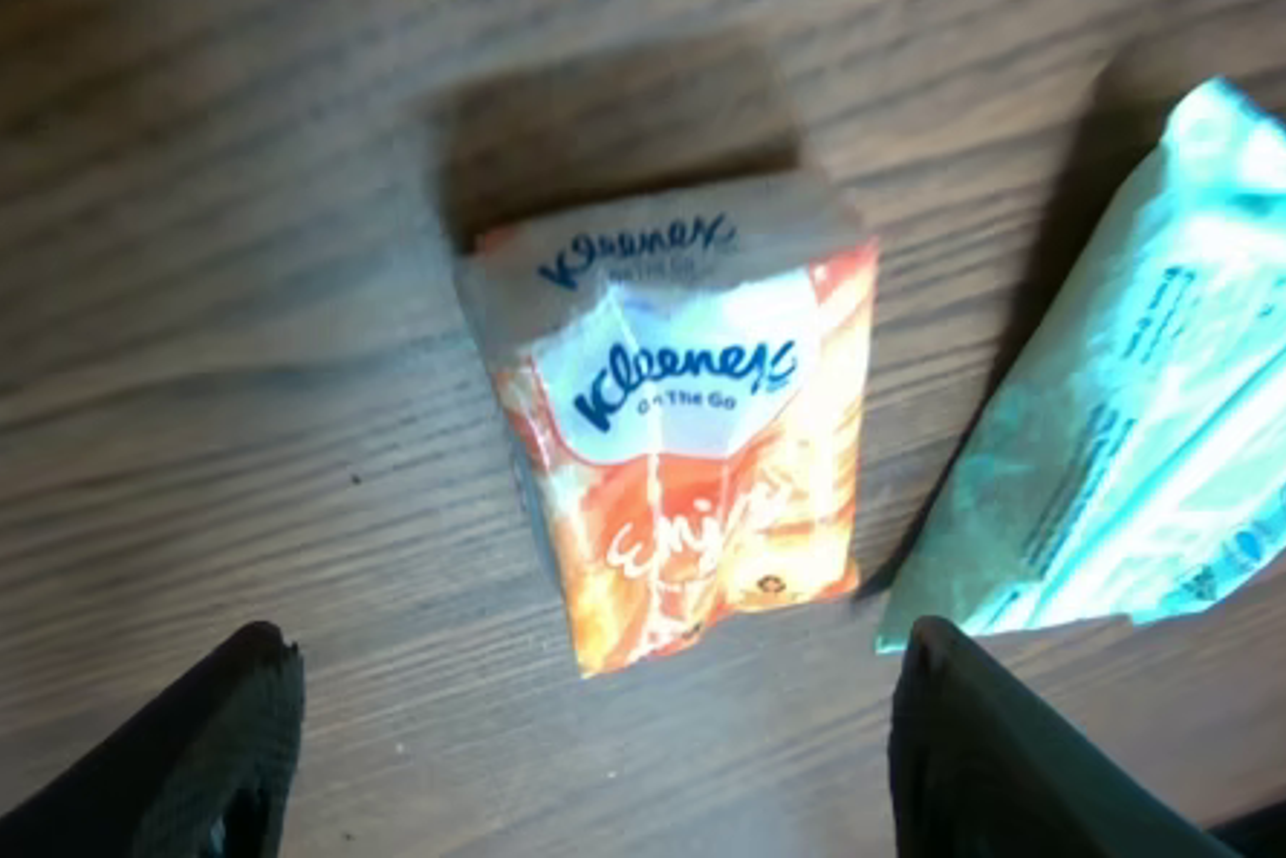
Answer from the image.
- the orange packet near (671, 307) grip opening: 48 millimetres.
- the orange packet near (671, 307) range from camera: 113 millimetres.
